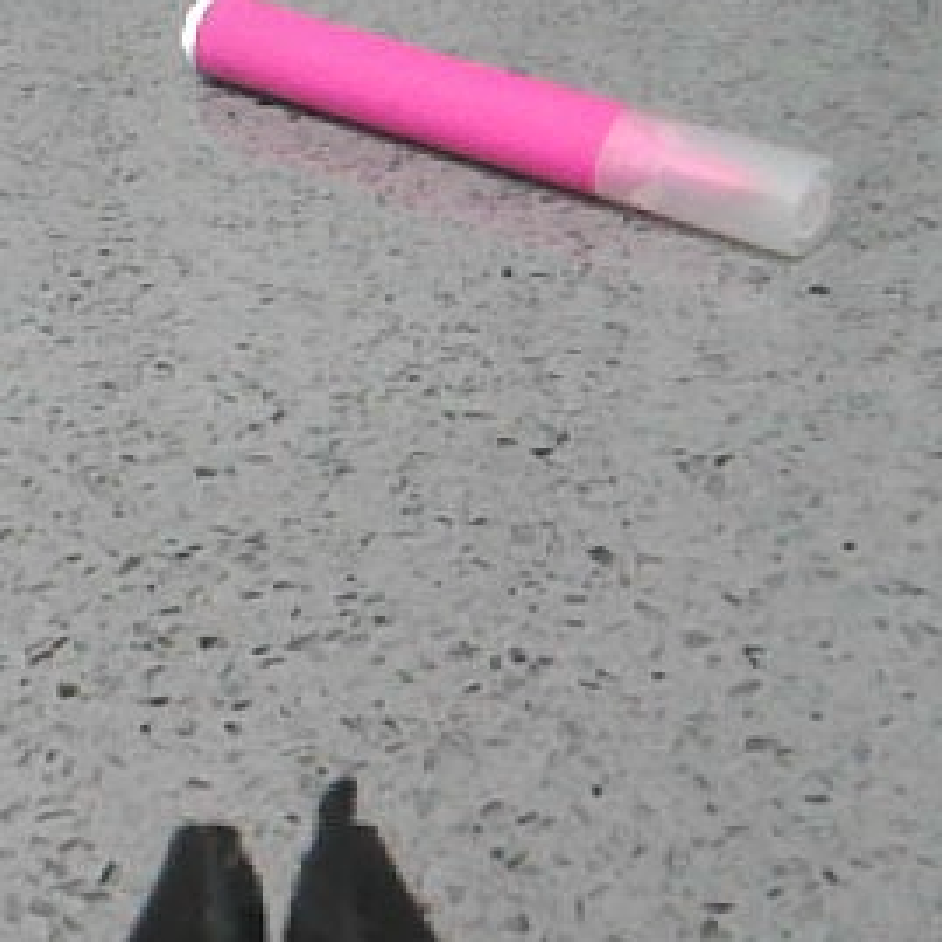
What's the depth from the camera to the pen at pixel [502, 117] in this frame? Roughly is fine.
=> 0.29 m.
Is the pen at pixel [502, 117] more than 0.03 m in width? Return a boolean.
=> False
